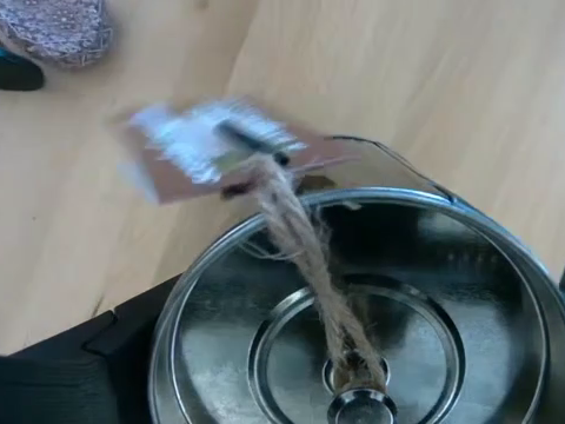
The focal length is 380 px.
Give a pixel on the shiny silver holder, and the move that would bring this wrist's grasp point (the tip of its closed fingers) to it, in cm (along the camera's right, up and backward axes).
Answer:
(364,312), offset (-0.1, -0.1, 3.0)

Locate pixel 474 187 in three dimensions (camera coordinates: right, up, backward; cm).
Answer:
(9.7, 1.2, -18.6)

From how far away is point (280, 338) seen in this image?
8.1 centimetres

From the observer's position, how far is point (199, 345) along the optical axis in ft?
0.27

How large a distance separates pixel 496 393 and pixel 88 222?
291mm

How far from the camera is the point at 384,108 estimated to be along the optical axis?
6.88 inches

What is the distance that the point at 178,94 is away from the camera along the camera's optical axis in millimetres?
299

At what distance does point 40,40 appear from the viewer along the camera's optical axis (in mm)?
248

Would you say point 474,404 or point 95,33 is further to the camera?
point 95,33

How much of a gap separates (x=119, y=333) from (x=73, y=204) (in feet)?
0.85

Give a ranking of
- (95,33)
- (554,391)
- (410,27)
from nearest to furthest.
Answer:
(554,391), (410,27), (95,33)

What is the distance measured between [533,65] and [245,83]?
14.7 cm

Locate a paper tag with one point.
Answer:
(211, 148)

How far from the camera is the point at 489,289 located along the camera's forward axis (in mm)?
76

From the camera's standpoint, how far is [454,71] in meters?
0.18

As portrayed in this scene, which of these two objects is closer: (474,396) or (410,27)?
(474,396)

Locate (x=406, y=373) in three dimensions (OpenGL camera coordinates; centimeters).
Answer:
(2.7, -3.5, -8.0)

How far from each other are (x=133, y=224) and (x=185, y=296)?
24.2cm

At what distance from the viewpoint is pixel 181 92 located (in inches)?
11.80
